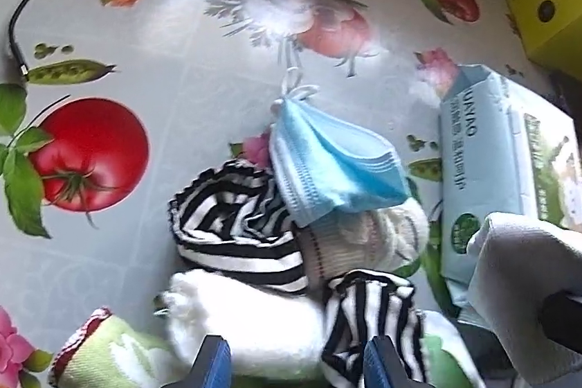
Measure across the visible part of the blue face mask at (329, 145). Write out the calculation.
Physical size ≈ 5.1 cm
Edge pixels: (271, 160), (378, 134)
Size in pixels = √((378 − 271)² + (160 − 134)²) = 110 px
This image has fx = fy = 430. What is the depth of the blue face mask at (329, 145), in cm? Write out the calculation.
Depth = focal length × physical size ÷ size in pixels = 430 × 5.1 ÷ 110 = 19.9 cm
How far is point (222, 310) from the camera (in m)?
0.154
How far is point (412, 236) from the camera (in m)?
0.211
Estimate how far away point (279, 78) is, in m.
0.254
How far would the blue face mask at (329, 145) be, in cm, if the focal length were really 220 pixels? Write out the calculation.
Depth = focal length × physical size ÷ size in pixels = 220 × 5.1 ÷ 110 = 10.2 cm
